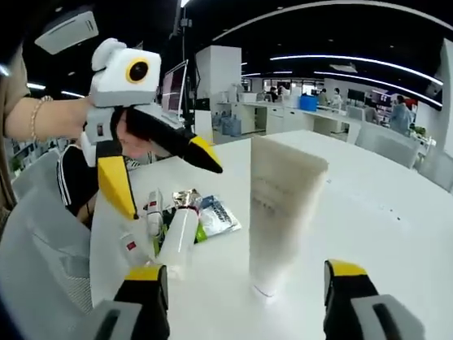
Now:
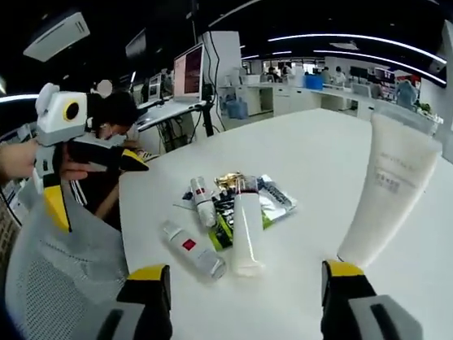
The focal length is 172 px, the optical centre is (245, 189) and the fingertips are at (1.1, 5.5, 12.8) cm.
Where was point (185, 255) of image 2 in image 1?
[127, 254]
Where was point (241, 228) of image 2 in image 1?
[169, 239]
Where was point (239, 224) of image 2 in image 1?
[169, 234]
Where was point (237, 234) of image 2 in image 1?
[164, 244]
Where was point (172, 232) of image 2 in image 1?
[122, 234]
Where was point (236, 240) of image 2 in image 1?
[162, 248]
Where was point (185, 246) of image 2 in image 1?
[128, 246]
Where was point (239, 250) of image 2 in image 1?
[162, 256]
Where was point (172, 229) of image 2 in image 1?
[123, 232]
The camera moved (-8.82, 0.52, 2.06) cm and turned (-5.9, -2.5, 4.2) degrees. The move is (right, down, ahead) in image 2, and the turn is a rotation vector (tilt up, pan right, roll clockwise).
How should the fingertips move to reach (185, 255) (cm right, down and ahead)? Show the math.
Same point in image 1: (127, 254)
Lens distortion: too large to triangulate
Depth by eye ~ 19.9 cm
Right of the camera ~ -7.8 cm
Down from the camera ~ 8.4 cm
From the fingertips = (right, down, depth) - fingertips = (-7.8, 8.4, 19.9) - (1.1, 5.5, 12.8) = (-8.9, 2.9, 7.1) cm
If I closed now, would that point be between the fingertips? no
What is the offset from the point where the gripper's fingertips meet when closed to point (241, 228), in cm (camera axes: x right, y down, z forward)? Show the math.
Same point in image 1: (169, 239)
Lens distortion: too large to triangulate
Depth by eye ~ 21.0 cm
Right of the camera ~ -0.6 cm
Down from the camera ~ 4.9 cm
From the fingertips = (right, down, depth) - fingertips = (-0.6, 4.9, 21.0) - (1.1, 5.5, 12.8) = (-1.7, -0.6, 8.2) cm
If I closed now, would that point be between the fingertips? no
